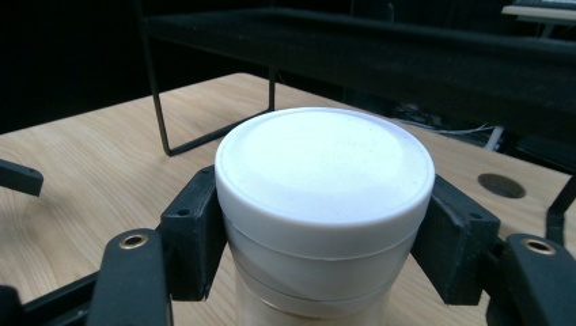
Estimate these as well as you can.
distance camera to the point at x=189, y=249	0.07 meters
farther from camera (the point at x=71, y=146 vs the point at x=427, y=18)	the point at x=427, y=18
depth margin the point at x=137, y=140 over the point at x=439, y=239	0.26 meters
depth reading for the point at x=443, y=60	0.16 meters
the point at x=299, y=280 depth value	0.07 meters
